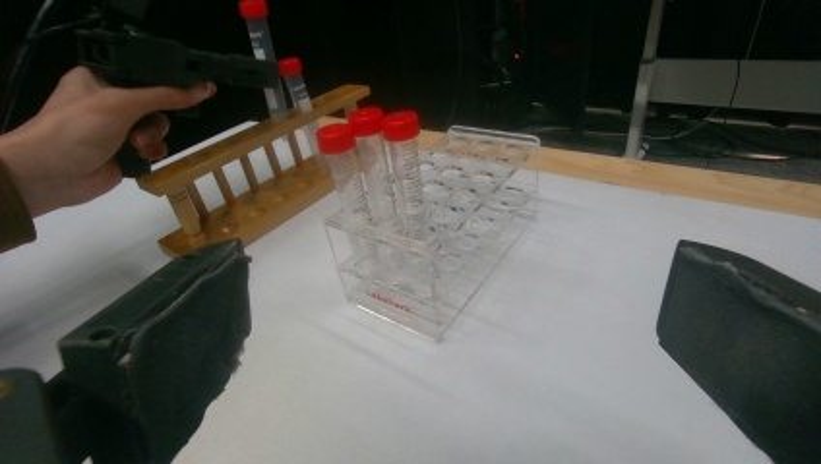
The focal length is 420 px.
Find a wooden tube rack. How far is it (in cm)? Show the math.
Pixel: (254, 209)
Endpoints: (246, 128), (288, 220)
Size in pixels = sqrt((288 - 246)^2 + (220 - 128)^2) = 101 px
Real size ≈ 9.1 cm
Depth = focal length * real size / size in pixels = 420 * 9.1 / 101 = 37.8 cm
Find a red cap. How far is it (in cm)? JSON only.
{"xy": [399, 122], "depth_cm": 23.0}
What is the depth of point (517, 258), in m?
0.32
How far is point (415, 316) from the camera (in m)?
0.27
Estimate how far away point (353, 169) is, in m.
0.24
